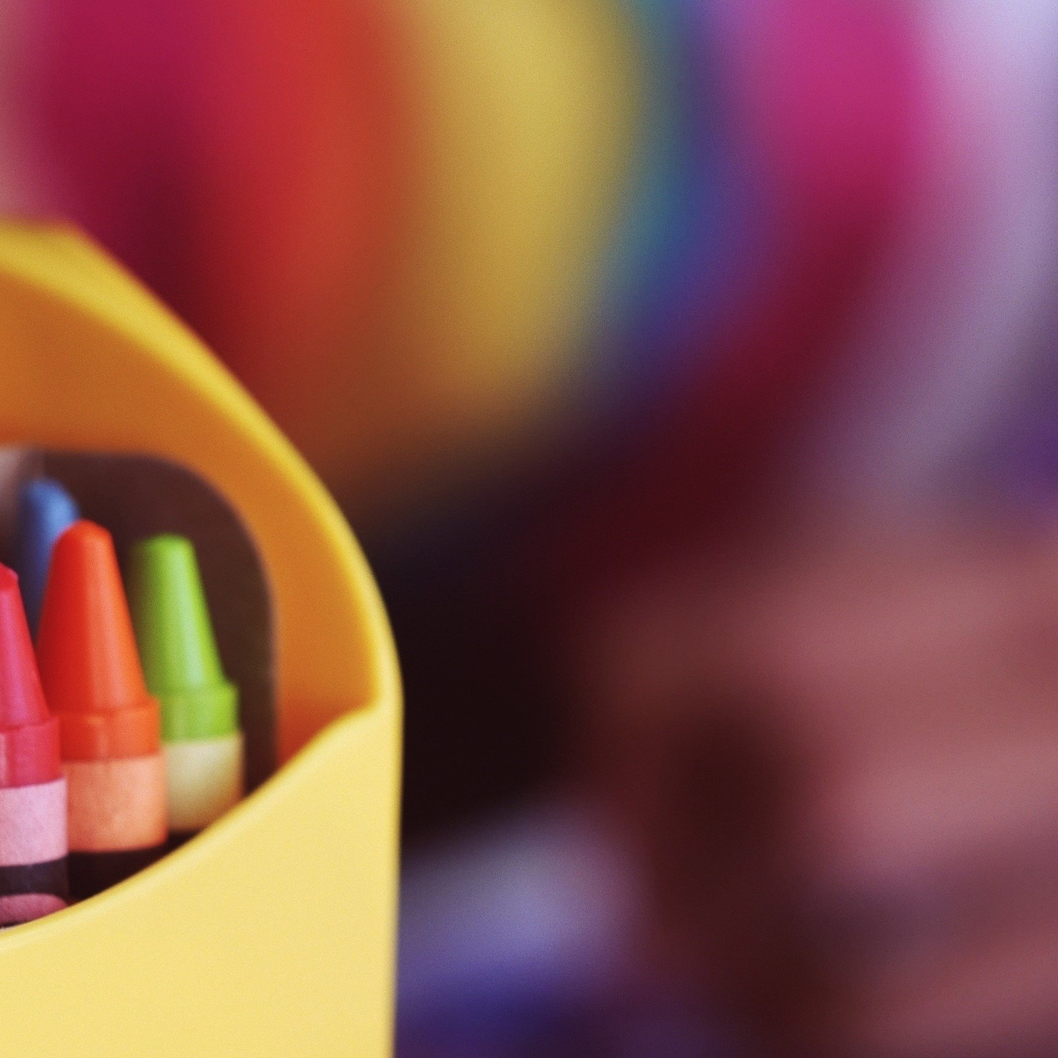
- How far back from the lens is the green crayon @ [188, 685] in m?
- 0.266 meters
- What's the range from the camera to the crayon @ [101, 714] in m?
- 0.255 meters
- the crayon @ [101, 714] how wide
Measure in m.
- 0.008 meters
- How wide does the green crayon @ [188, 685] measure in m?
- 0.007 meters
